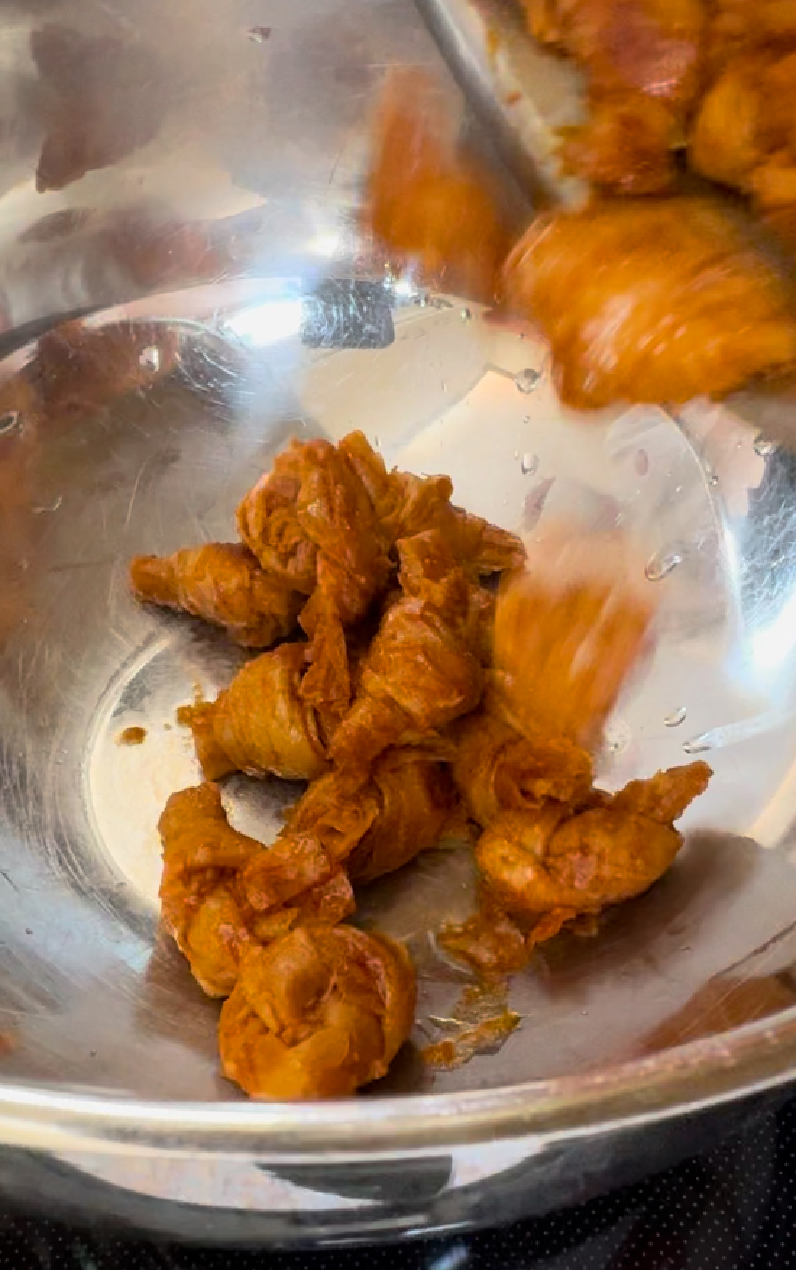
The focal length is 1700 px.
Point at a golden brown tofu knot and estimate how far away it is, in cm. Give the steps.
Pixel: (317, 1014)
Opposite edges: (223, 1066), (410, 962)
Apparent span = sqrt((410 - 223)^2 + (1066 - 962)^2) = 214 px
Real span ≈ 4.3 cm
Distance = focal length * real span / apparent span = 1700 * 4.3 / 214 = 34.2 cm
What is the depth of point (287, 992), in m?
0.341
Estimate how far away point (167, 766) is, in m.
0.431
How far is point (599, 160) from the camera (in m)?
0.418
